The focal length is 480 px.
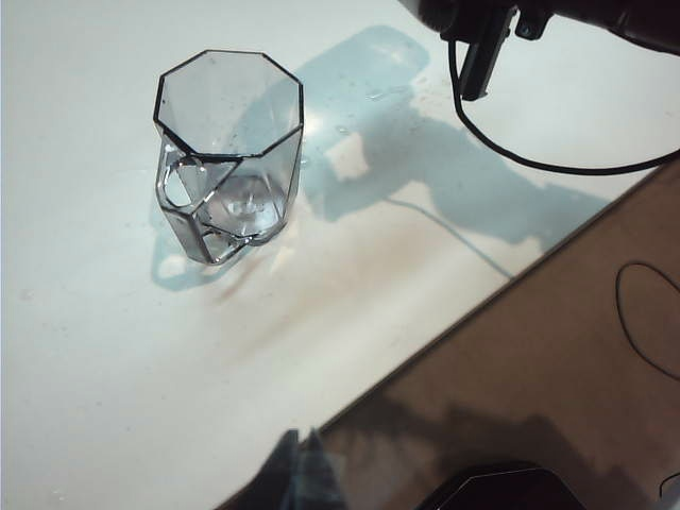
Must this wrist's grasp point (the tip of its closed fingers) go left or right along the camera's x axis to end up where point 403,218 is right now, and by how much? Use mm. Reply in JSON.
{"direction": "right", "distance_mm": 50}

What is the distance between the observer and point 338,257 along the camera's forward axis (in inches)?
13.27

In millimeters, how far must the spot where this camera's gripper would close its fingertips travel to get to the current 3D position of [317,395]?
202

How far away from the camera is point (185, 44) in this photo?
1.371ft

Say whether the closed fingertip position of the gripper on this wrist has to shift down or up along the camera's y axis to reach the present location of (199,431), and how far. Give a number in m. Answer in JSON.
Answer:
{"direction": "down", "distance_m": 0.062}

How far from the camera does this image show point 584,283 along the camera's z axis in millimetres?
606

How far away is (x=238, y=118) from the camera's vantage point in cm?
31.0

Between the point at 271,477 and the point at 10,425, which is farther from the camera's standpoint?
the point at 10,425

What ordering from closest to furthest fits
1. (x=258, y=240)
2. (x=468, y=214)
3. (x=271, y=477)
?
(x=271, y=477) < (x=258, y=240) < (x=468, y=214)

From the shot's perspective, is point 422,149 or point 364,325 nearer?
point 364,325

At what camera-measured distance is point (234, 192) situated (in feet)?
0.882

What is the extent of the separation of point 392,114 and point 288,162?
0.165m

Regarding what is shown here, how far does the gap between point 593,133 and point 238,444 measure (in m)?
0.380

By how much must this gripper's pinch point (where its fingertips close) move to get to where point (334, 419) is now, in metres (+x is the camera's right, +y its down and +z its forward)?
(0.000, 0.059, 0.192)

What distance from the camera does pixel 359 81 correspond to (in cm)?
42.1

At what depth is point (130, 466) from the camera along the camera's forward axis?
262 millimetres

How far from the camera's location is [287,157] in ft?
0.885

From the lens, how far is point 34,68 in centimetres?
38.6

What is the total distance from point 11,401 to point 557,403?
540 millimetres

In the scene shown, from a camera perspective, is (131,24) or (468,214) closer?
(468,214)

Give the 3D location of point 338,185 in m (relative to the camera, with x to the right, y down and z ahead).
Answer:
(-0.008, -0.054, 0.367)

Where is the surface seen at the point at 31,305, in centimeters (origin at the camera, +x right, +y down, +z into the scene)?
(-19.5, 3.0, 29.7)

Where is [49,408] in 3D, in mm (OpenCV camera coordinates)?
(-168, 85, 271)

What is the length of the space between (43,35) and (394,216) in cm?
33.2

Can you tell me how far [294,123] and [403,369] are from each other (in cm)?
17.1

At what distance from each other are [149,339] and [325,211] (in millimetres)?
146

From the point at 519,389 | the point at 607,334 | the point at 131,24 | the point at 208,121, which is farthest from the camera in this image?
the point at 607,334
